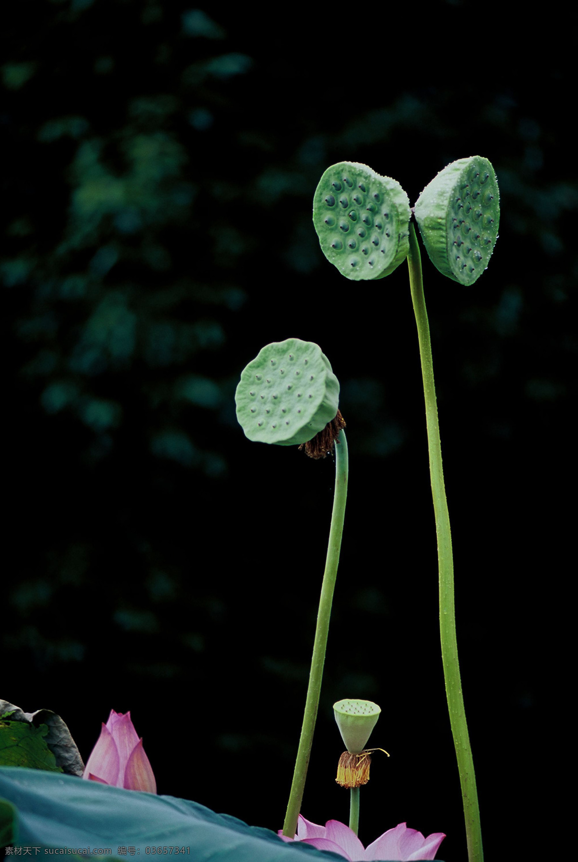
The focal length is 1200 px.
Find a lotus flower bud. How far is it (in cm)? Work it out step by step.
Location: (120, 757)
Opposite edges: (111, 710), (132, 790)
Size in pixels = √((132 - 111)² + (790 - 710)²) = 83 px
Physical size ≈ 6.5 cm
Depth = focal length × physical size / size in pixels = 1200 × 6.5 / 83 = 94.0 cm
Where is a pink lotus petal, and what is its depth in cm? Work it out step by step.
Location: (124, 741)
Opposite edges: (121, 713), (124, 786)
Size in pixels = √((124 - 121)² + (786 - 713)²) = 73 px
Physical size ≈ 5.8 cm
Depth = focal length × physical size / size in pixels = 1200 × 5.8 / 73 = 95.3 cm
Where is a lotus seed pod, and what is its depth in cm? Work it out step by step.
Location: (461, 218)
Opposite edges: (455, 280), (465, 159)
Size in pixels = √((465 - 455)² + (280 - 159)²) = 121 px
Physical size ≈ 9.7 cm
Depth = focal length × physical size / size in pixels = 1200 × 9.7 / 121 = 96.2 cm
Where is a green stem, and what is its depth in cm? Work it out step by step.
Location: (318, 641)
Opposite edges: (290, 834), (342, 431)
Size in pixels = √((342 - 290)² + (834 - 431)²) = 406 px
Physical size ≈ 33.0 cm
Depth = focal length × physical size / size in pixels = 1200 × 33.0 / 406 = 97.5 cm
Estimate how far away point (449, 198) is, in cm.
93.0
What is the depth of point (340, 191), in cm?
95.4
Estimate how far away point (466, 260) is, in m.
0.970
